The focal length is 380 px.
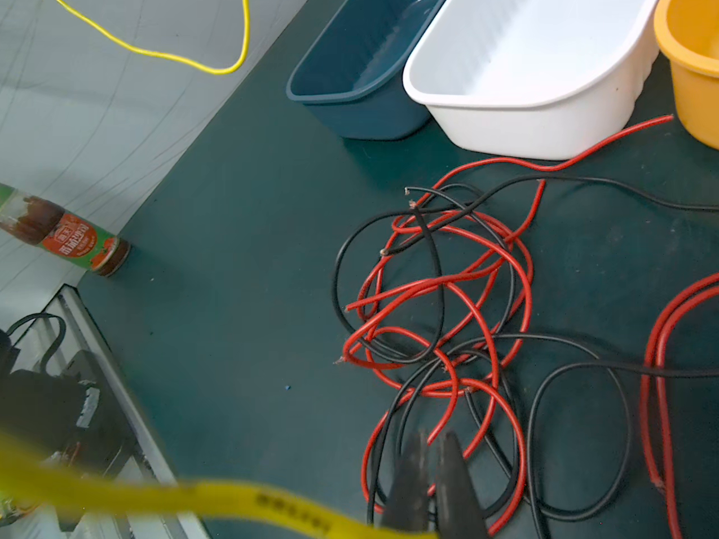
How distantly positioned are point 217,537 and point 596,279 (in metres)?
0.273

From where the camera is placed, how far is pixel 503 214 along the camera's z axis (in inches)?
9.55

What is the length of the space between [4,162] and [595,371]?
0.752 meters

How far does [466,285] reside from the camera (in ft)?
0.776

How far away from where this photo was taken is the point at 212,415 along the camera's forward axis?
0.330 meters

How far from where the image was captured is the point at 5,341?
0.375 metres

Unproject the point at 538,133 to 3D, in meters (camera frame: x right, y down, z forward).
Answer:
(0.109, -0.078, 0.211)

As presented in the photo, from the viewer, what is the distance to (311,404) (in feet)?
0.896

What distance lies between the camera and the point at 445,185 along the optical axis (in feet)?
0.944

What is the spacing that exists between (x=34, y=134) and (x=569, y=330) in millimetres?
730

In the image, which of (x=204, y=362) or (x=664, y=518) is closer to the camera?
(x=664, y=518)

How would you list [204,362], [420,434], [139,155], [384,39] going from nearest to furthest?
1. [420,434]
2. [204,362]
3. [384,39]
4. [139,155]

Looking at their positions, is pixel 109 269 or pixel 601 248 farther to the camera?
pixel 109 269

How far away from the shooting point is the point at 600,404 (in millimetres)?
164

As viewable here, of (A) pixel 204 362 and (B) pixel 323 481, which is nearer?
(B) pixel 323 481

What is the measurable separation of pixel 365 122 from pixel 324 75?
0.117 m

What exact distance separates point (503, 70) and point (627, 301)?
0.224 metres

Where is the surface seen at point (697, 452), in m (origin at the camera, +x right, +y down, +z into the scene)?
(0.135, 0.069, 0.135)

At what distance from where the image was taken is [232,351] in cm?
35.3

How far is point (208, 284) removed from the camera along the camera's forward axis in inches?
16.97

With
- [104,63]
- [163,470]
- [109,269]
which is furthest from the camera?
[104,63]

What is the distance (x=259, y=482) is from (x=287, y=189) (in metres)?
0.263

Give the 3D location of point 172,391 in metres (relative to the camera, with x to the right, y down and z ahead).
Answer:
(-0.157, 0.097, 0.380)
